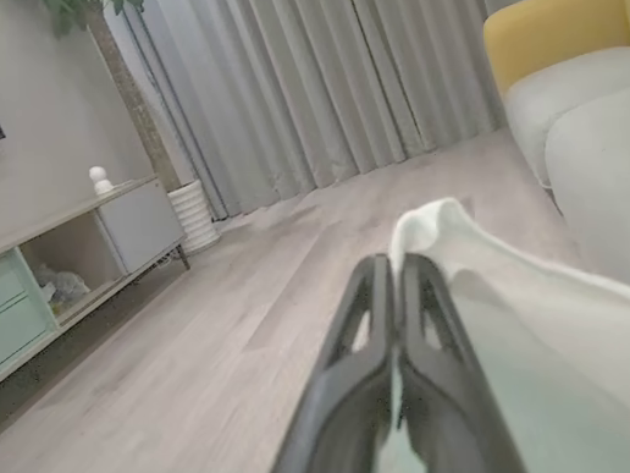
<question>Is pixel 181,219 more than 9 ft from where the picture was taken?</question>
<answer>yes</answer>
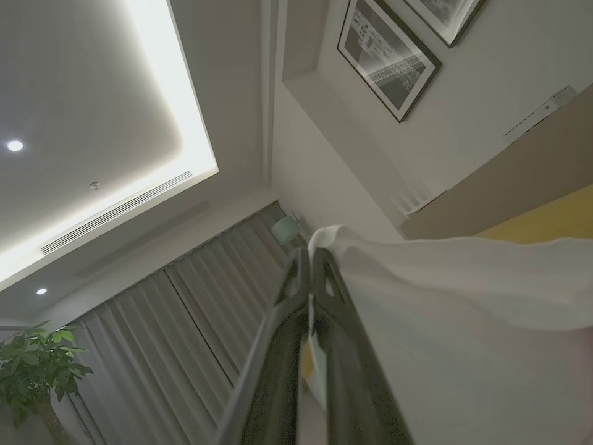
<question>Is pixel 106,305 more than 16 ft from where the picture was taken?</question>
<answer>no</answer>
